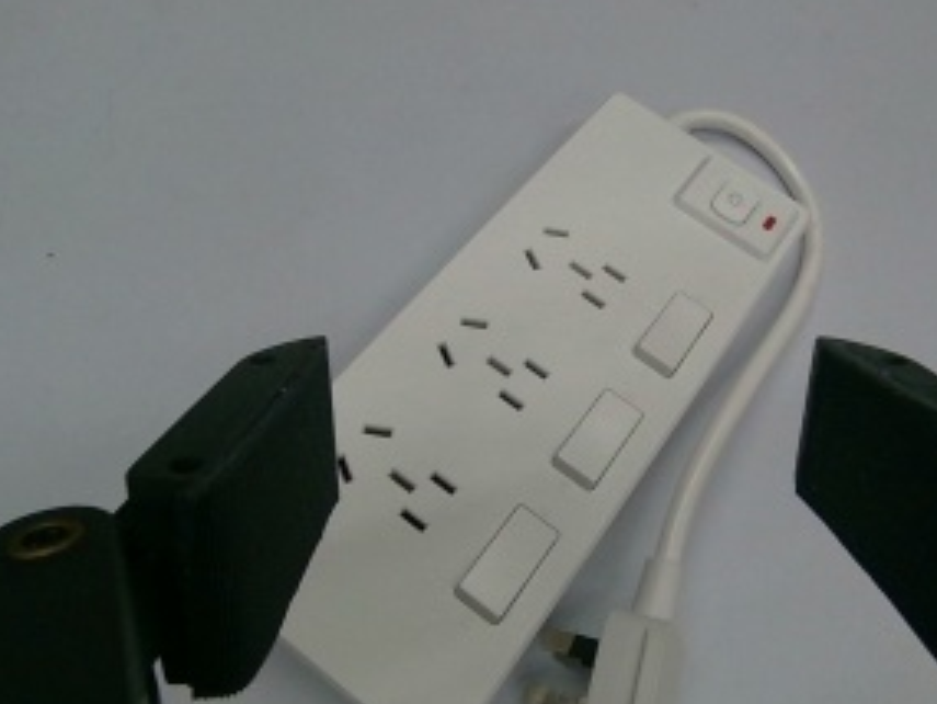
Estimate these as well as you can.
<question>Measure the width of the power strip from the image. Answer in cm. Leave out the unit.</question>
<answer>8.4</answer>
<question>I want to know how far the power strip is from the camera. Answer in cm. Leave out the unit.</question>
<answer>20.5</answer>
